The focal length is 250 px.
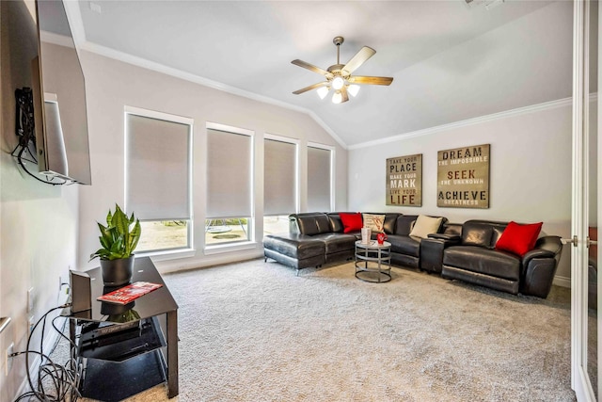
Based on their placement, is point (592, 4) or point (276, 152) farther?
point (276, 152)

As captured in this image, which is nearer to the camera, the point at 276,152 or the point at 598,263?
the point at 598,263

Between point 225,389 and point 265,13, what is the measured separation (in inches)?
132

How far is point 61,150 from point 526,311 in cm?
429

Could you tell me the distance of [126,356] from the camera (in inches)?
56.7

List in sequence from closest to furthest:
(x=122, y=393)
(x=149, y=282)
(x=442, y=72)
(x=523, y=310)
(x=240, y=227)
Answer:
(x=122, y=393)
(x=149, y=282)
(x=523, y=310)
(x=442, y=72)
(x=240, y=227)

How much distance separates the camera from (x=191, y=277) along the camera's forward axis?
374 cm

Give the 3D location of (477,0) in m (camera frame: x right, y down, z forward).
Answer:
(1.69, -1.92, 2.43)

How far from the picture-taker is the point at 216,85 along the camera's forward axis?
438 cm

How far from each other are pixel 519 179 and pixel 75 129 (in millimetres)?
5514

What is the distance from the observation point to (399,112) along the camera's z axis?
4.84 m

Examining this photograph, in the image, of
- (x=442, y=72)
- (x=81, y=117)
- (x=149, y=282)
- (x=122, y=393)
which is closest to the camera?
(x=122, y=393)

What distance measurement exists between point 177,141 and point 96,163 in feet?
3.61

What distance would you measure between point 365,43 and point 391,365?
3444mm

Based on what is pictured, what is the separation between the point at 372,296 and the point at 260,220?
2631mm

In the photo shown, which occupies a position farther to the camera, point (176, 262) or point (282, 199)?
point (282, 199)

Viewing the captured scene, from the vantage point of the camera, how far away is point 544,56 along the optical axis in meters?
3.08

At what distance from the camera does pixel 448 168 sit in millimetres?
4703

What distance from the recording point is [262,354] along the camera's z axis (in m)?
1.92

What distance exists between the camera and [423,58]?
357 centimetres

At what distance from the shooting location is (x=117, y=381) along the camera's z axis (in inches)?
63.3

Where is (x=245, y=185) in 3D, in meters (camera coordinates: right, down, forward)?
(-1.06, -0.28, 4.79)

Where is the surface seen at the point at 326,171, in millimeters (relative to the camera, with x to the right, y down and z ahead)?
(644, -725, 6301)
